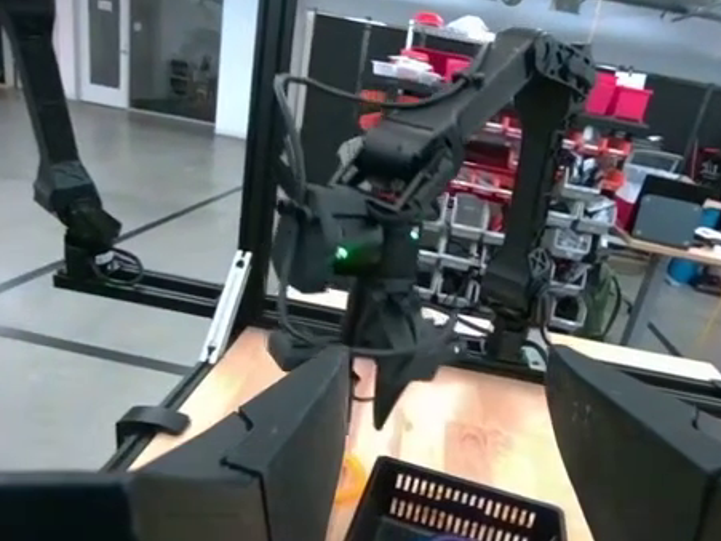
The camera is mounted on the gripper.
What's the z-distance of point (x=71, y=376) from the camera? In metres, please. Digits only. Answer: 1.9
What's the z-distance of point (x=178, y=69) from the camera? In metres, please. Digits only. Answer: 5.2
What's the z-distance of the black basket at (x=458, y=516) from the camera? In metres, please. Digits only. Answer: 0.4
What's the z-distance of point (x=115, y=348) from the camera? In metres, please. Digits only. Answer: 2.1
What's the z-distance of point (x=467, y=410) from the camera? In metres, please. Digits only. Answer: 0.6
